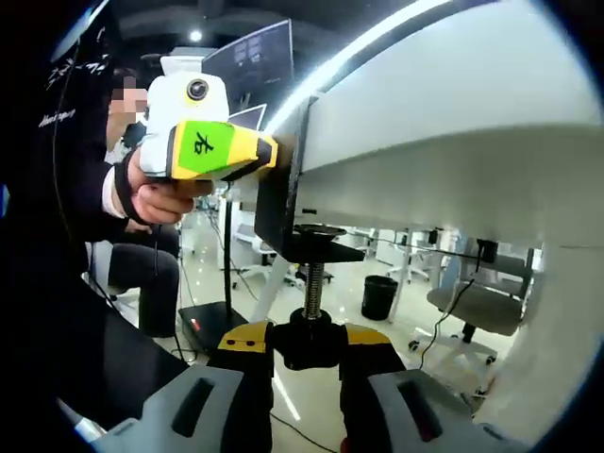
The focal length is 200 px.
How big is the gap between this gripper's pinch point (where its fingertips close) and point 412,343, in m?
1.197

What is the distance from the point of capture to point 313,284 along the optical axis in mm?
89

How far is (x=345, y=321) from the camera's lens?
1.276 m

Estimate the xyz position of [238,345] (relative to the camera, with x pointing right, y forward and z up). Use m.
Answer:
(-0.033, 0.074, -0.054)

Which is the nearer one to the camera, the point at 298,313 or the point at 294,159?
the point at 294,159

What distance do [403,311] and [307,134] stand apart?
1738mm

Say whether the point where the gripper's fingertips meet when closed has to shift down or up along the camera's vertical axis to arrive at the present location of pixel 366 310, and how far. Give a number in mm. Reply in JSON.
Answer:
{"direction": "down", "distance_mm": 573}

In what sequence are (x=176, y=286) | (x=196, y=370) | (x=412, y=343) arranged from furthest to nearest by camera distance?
(x=412, y=343) > (x=176, y=286) > (x=196, y=370)

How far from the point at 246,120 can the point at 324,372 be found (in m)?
1.220

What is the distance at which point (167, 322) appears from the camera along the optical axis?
63.7 cm

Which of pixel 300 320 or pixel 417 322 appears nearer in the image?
pixel 300 320

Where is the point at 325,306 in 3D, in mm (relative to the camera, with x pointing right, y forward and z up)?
(115, 1493, -628)

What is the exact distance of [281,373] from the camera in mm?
716

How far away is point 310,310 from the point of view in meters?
0.089

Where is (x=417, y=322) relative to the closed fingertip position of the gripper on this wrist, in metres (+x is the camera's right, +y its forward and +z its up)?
(0.808, 1.119, -0.675)

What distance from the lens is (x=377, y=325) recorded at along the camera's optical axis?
4.046 feet

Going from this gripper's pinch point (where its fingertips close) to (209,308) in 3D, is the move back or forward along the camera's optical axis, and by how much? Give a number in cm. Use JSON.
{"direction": "forward", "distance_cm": 90.7}

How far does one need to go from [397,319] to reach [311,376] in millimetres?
882

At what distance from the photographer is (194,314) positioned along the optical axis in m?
0.920

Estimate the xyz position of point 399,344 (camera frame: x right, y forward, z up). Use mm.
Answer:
(540, 972, -717)

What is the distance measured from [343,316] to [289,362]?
1414 mm

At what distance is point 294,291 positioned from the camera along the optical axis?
1727 mm

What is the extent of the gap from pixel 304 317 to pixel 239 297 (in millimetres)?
1521

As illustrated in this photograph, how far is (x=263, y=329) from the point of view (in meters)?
0.090

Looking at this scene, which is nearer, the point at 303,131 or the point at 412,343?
the point at 303,131

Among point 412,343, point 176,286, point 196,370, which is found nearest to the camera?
point 196,370

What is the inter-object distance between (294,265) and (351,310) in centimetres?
74.0
